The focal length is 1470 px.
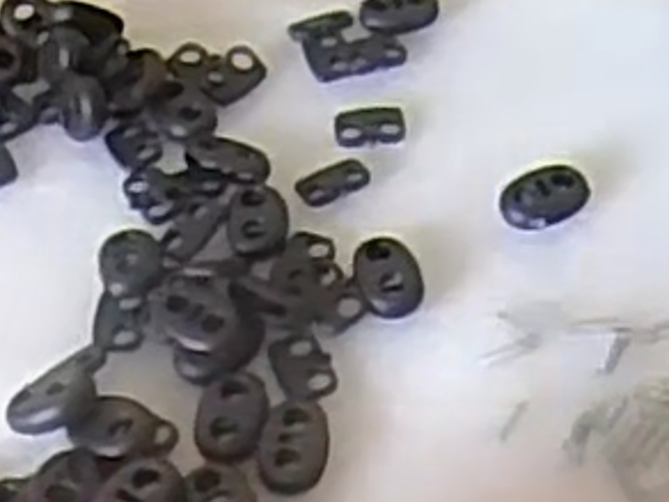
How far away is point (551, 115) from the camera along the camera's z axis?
1.211 feet

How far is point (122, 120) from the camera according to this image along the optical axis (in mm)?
377

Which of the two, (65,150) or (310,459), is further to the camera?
(65,150)

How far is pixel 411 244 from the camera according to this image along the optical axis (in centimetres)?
34.7

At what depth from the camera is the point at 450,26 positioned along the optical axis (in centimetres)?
39.3

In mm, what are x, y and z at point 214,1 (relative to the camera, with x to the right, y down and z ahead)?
(-33, -69, 408)

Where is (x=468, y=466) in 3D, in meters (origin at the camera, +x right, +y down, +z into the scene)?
(0.028, 0.045, 0.309)

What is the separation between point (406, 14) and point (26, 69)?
103 mm

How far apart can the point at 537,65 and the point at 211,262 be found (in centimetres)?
10.2

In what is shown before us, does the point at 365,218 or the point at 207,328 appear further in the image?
the point at 365,218

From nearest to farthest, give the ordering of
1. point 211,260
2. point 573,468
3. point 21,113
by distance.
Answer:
1. point 573,468
2. point 211,260
3. point 21,113

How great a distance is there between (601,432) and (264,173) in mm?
107

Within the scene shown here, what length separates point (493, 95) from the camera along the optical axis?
376 millimetres

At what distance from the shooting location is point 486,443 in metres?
0.312

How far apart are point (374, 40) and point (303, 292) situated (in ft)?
0.289

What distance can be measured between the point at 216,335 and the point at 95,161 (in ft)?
0.249

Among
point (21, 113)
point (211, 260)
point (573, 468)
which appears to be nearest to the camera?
point (573, 468)

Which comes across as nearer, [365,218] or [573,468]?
[573,468]

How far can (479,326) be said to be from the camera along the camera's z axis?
0.331 metres

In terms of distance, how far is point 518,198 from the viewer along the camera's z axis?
1.148 feet

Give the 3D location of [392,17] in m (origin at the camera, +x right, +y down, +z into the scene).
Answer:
(0.016, -0.063, 0.397)

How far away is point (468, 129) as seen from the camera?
14.56 inches

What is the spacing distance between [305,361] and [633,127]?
0.342 feet
